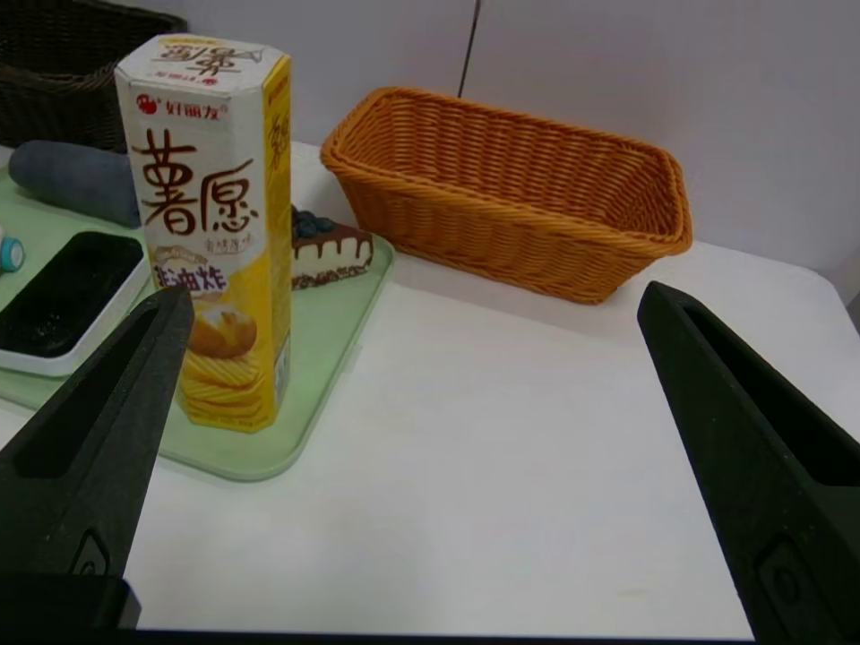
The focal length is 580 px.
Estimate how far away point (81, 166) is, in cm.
48.3
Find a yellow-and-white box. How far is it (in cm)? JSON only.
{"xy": [202, 86], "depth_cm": 21.5}
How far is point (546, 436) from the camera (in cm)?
38.3
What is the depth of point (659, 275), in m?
0.539
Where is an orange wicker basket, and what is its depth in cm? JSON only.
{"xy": [556, 231], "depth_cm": 42.4}
